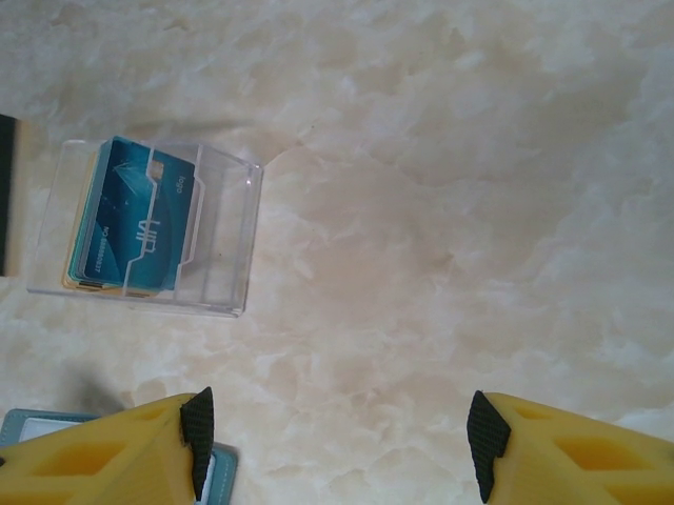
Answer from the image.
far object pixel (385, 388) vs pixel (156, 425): Pixel (385, 388).
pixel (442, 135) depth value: 25.3cm.
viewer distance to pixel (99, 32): 39.3cm.
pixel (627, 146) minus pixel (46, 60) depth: -19.4cm.
